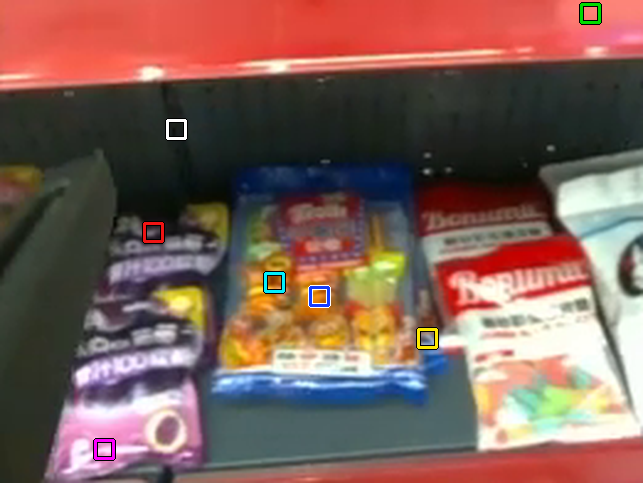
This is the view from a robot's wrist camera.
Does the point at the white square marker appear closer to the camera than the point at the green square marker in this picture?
no
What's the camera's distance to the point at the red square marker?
~747 millimeters
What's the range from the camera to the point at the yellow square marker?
~656 millimeters
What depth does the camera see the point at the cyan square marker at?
~679 millimeters
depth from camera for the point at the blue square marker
~665 millimeters
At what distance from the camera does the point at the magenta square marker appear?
~612 millimeters
